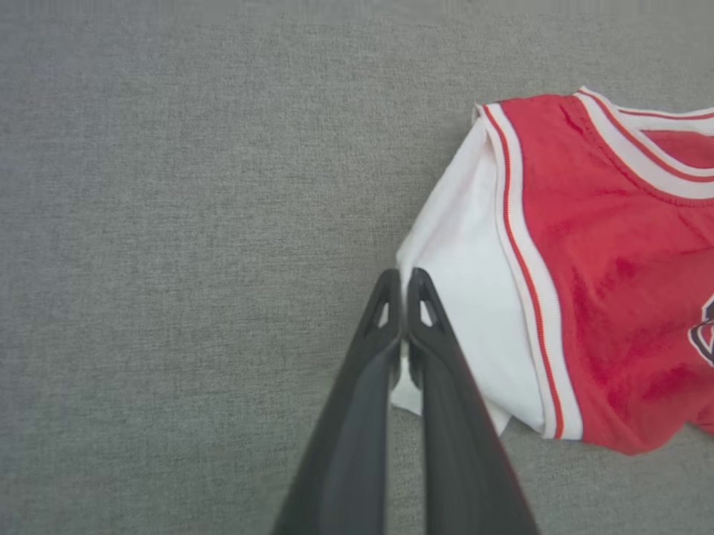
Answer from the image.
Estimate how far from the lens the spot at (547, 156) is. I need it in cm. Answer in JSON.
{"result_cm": 18.0}
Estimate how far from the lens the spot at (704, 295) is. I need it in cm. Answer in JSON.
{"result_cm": 15.8}
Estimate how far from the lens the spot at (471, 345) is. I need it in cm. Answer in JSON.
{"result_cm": 15.7}
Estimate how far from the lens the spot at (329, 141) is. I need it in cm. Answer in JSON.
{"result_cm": 18.7}
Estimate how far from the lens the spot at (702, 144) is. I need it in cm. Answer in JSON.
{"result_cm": 19.9}
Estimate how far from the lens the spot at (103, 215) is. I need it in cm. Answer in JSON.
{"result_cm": 17.1}
